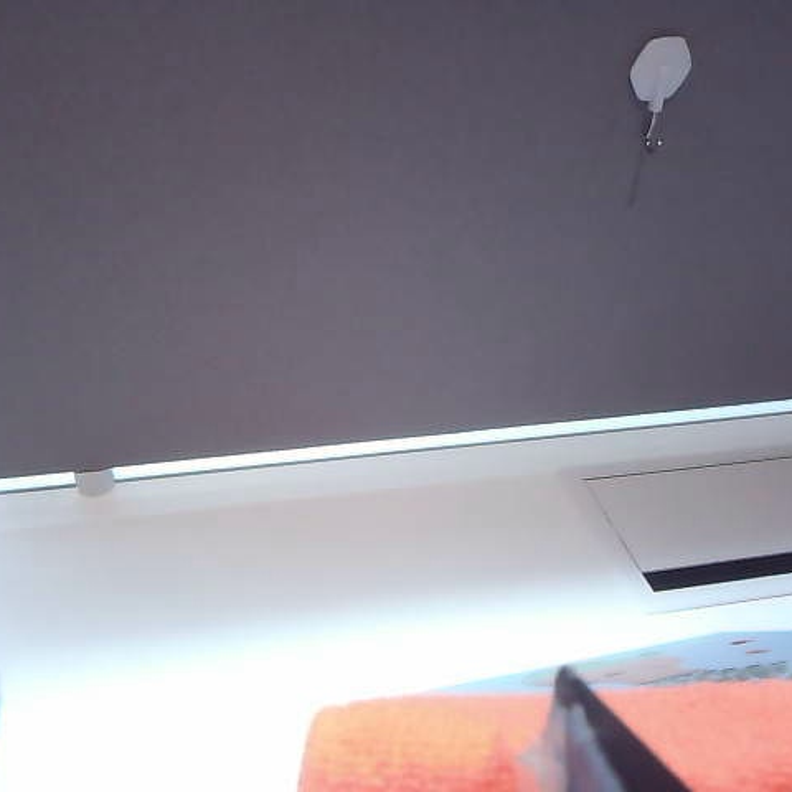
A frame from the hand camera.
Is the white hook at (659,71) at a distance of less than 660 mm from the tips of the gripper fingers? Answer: Yes.
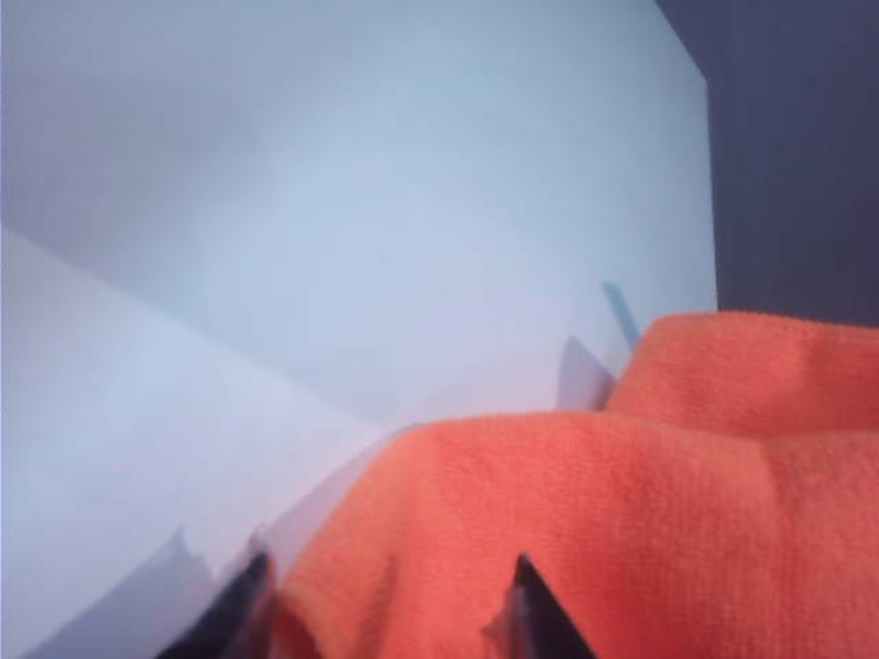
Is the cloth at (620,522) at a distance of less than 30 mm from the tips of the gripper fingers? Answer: No.
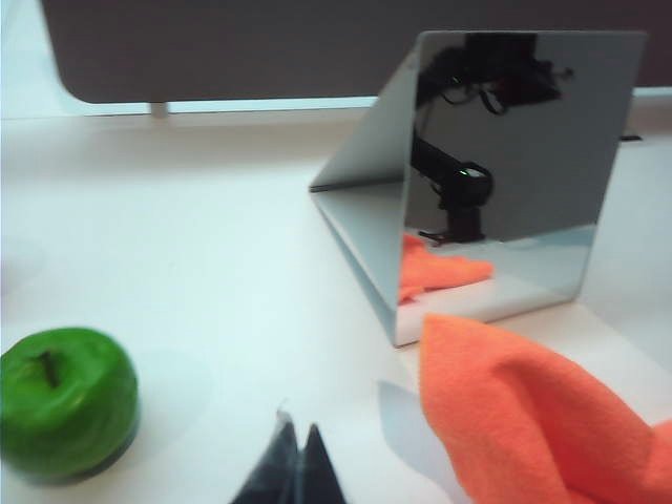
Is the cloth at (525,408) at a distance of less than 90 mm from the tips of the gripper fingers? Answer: No.
